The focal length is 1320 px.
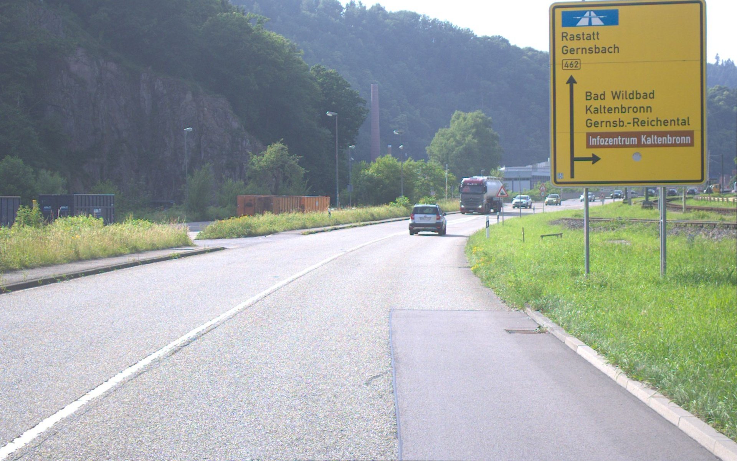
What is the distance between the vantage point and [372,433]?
917 centimetres

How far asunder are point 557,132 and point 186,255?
17964 millimetres

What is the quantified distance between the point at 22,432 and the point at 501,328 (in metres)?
9.67

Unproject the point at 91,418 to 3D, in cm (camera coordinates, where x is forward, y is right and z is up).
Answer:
(955, -199, -139)

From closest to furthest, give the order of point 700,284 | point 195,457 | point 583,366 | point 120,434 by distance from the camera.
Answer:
point 195,457
point 120,434
point 583,366
point 700,284

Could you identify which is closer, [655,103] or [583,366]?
[583,366]

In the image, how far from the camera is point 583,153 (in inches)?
848

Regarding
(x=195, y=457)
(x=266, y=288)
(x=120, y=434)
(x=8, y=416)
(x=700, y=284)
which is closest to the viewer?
(x=195, y=457)

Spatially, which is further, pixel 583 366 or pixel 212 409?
pixel 583 366

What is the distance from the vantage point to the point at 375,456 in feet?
27.4

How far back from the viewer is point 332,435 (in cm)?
895

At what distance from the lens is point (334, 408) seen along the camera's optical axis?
404 inches

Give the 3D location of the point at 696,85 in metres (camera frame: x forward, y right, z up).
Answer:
(21.13, 5.30, 2.23)

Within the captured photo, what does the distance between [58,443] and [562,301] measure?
1159cm

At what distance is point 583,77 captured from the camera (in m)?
21.5

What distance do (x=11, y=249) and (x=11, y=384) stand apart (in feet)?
53.1

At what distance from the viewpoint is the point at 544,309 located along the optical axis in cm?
1919

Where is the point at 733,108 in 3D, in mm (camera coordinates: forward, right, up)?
(20976, 5859, 1866)

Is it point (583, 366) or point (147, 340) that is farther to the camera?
point (147, 340)

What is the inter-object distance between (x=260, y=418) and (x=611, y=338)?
19.0ft

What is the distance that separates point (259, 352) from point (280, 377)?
2.02 m

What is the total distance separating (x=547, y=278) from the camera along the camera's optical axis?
77.1ft

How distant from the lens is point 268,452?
8281 millimetres
